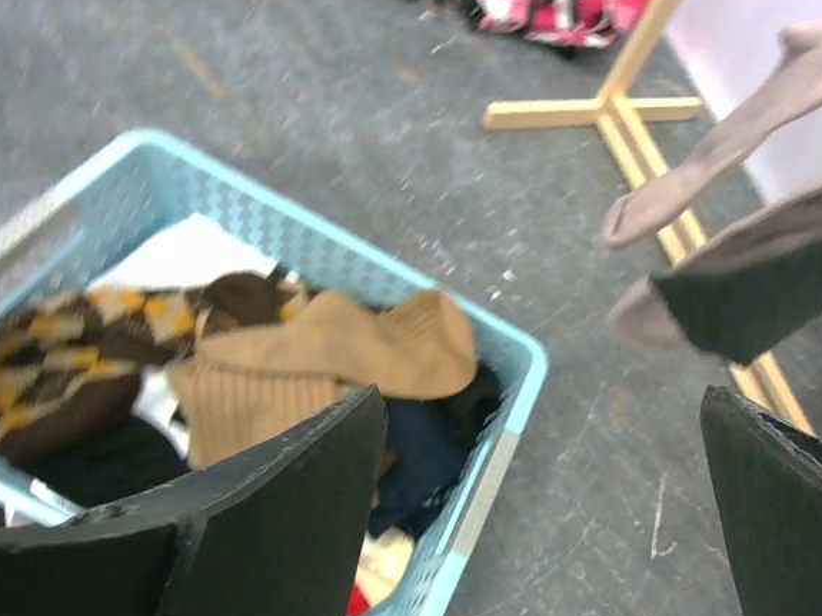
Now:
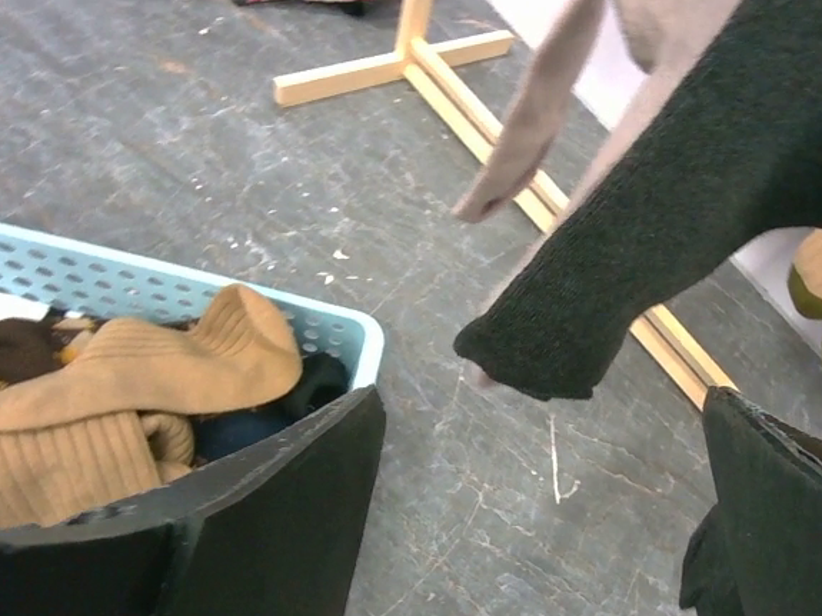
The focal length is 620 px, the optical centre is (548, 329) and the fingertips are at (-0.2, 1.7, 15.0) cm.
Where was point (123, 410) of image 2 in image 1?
[327, 375]
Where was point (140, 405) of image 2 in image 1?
[339, 373]
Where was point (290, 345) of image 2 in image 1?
[471, 354]
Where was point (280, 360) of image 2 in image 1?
[454, 364]
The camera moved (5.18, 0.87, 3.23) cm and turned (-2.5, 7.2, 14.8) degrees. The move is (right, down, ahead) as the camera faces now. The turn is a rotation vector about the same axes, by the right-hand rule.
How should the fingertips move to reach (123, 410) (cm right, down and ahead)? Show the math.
In image 1: (327, 375)
Lens distortion: small
Without the rotation = (327, 375) rotated by (2.5, -7.2, -14.8) degrees = (254, 418)
Shift in x = 254 − 123 = 131 px
Pixels from centre = 254 − 548 = -294 px
Depth = (focal length × move right − pixels from centre × move ahead) ÷ shift = (620 × 5.18 − (-294) × 3.23) ÷ 131 = (3211.6 − (-949.62)) ÷ 131 = 4161.22 ÷ 131 = 31.8 cm
Right of the camera ≈ -22.1 cm
Down from the camera ≈ 4.2 cm
Offset = (right, down, depth) − fingertips = (-22.1, 4.2, 31.8) − (-0.2, 1.7, 15.0) = (-21.9, 2.5, 16.8) cm
Between the fingers? no
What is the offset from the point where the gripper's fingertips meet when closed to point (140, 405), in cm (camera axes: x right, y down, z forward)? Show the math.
In image 1: (339, 373)
Lens distortion: small
Without the rotation = (339, 373) rotated by (2.5, -7.2, -14.8) degrees = (266, 412)
Shift in x = 266 − 140 = 126 px
Pixels from centre = 266 − 548 = -282 px
Depth = (focal length × move right − pixels from centre × move ahead) ÷ shift = (620 × 5.18 − (-282) × 3.23) ÷ 126 = (3211.6 − (-910.86)) ÷ 126 = 4122.46 ÷ 126 = 32.7 cm
Right of the camera ≈ -21.8 cm
Down from the camera ≈ 4.0 cm
Offset = (right, down, depth) − fingertips = (-21.8, 4.0, 32.7) − (-0.2, 1.7, 15.0) = (-21.6, 2.3, 17.7) cm
Between the fingers? no
